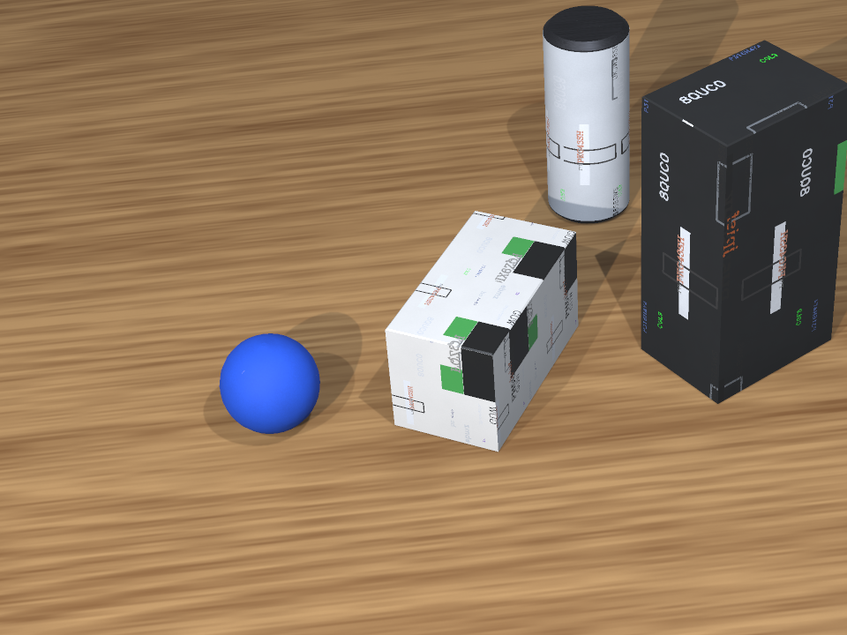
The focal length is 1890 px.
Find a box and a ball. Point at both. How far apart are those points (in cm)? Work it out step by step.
Box: pixel (483, 330), depth ≈ 102.9 cm
Ball: pixel (269, 384), depth ≈ 104.3 cm
Difference across the image ≈ 12.1 cm
Depth difference = 104.3 − 102.9 = 1.4 cm
Distance = √(difference across the image² + depth difference²) = √(12.1² + 1.4²) = 12.2 cm
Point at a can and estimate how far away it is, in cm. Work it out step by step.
Location: (588, 113)
Opposite edges: (545, 114), (629, 114)
Size in pixels = 629 − 545 = 84 px
Physical size ≈ 5.2 cm
Distance = focal length × physical size / size in pixels = 1890 × 5.2 / 84 = 117.0 cm
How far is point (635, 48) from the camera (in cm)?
139.7
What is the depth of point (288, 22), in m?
1.463
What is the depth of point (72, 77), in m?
1.419
